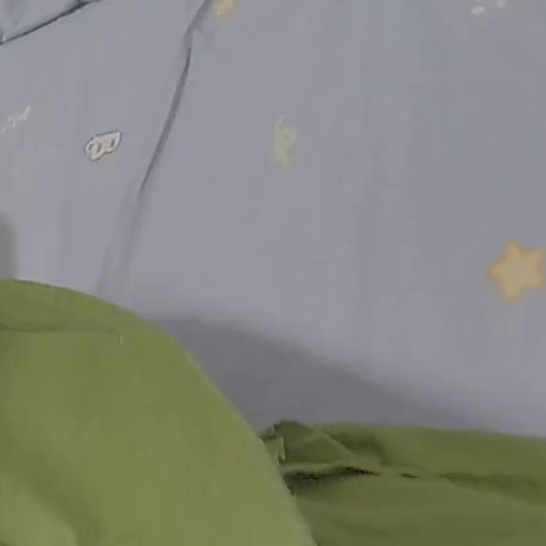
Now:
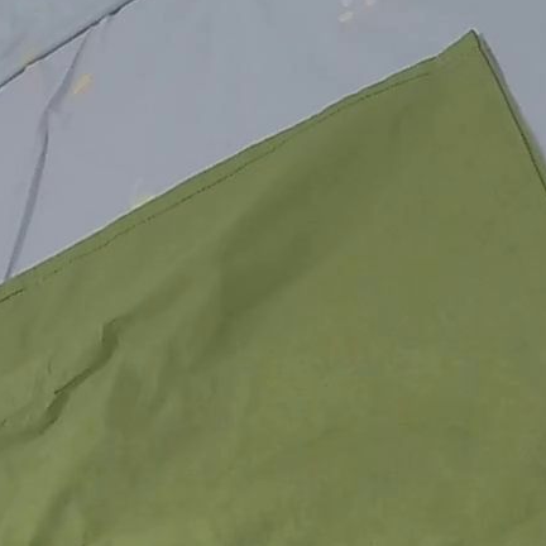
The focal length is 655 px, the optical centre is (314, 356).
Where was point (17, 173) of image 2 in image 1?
[155, 79]
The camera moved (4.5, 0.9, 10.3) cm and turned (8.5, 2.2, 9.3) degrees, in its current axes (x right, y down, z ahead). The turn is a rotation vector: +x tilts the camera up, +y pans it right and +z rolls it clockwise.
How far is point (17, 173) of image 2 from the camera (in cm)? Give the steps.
Match in image 1: (155, 79)
Lens distortion: too large to triangulate
Depth ≈ 54.5 cm
